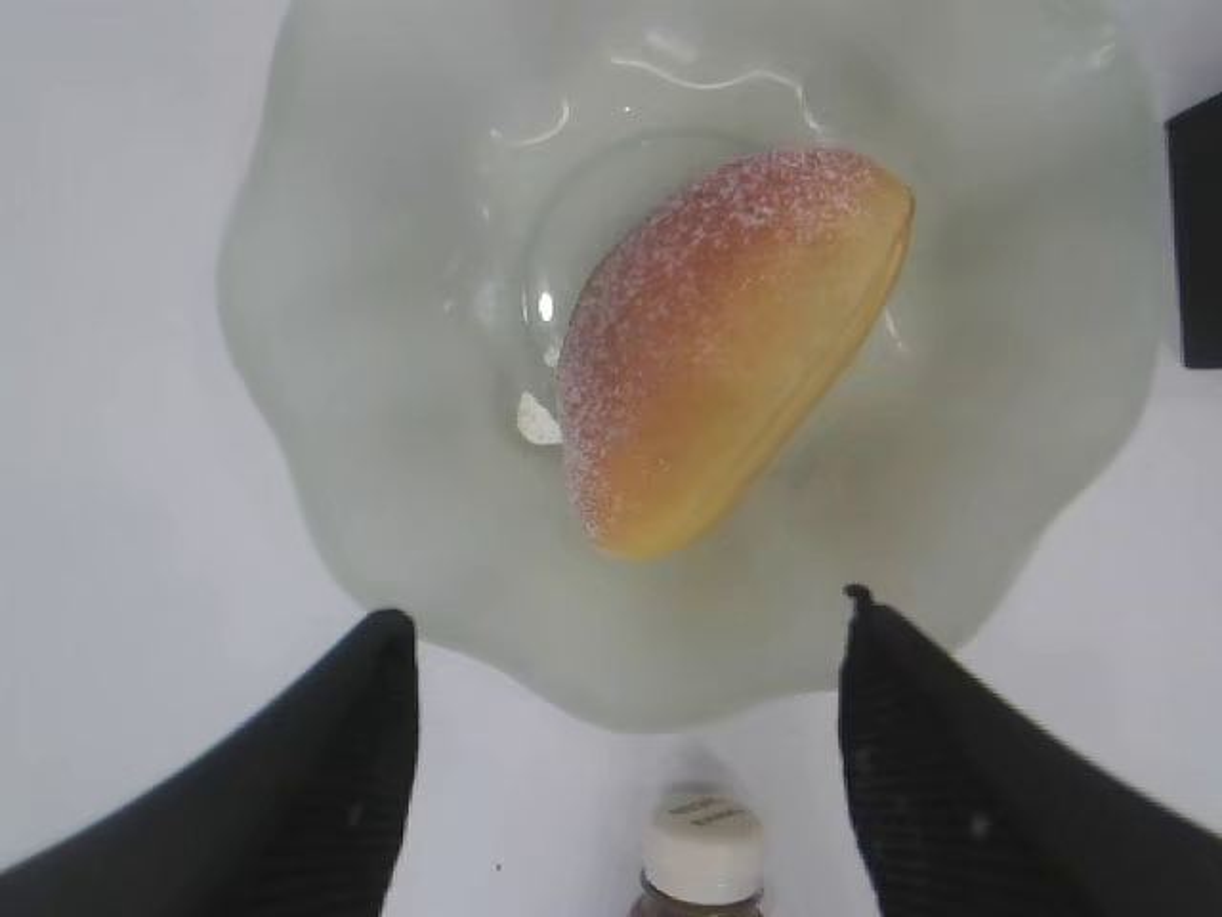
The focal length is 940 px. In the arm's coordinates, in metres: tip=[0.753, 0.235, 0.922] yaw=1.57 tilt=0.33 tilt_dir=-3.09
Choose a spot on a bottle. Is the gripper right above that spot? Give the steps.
Bottle: pixel (707, 839)
Where the gripper would land: (633, 537)
Gap right in the image ~ 0.020 m
Gap up in the image ~ -0.079 m
Image right, in the arm's axes = (cos(yaw), sin(yaw)) = (cos(1.57), sin(1.57)) = (0.001, 1.000)
Image up, in the arm's axes = (-sin(yaw), cos(yaw)) = (-1.000, 0.001)
Move = gap right * image right + gap up * image up = 0.020 * (0.001, 1.000) + (-0.079) * (-1.000, 0.001) = (0.079, 0.020) m
Goal = tip + move = (0.753, 0.235) + (0.079, 0.020) = (0.832, 0.255) m
Distance to move = sqrt(0.079**2 + 0.020**2) = 0.081 m
Lined up (within 0.02 m)? 0.081 >= 0.02, so no
